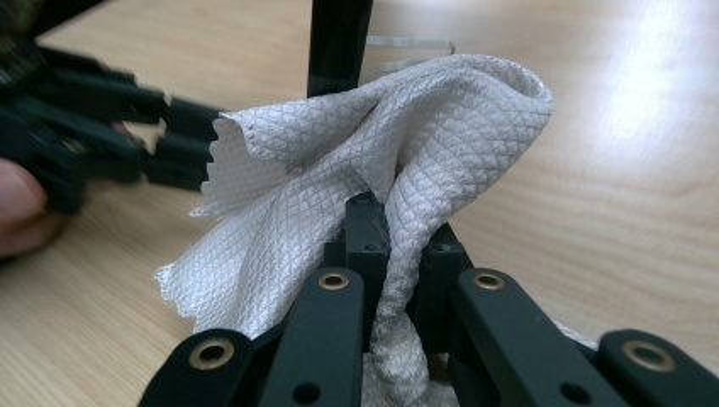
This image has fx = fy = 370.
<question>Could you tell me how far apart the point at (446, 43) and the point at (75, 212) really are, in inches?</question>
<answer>10.0in</answer>
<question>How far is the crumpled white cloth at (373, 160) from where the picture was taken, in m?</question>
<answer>Maybe 0.097m.</answer>
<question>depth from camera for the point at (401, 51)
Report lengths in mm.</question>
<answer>Looks like 273mm.</answer>
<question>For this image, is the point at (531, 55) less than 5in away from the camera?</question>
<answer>no</answer>
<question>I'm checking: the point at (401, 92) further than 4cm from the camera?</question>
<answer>yes</answer>
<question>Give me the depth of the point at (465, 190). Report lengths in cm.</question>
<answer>It's about 8.6cm away.</answer>
